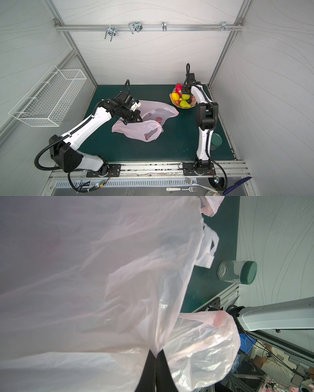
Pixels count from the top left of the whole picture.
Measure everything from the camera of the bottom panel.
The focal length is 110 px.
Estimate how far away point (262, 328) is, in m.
0.31
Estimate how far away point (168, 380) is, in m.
0.06
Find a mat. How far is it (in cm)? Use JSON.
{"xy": [225, 238], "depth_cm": 46.1}
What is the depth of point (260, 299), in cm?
56.6
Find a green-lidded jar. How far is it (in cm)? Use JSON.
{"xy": [235, 271], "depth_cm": 41.5}
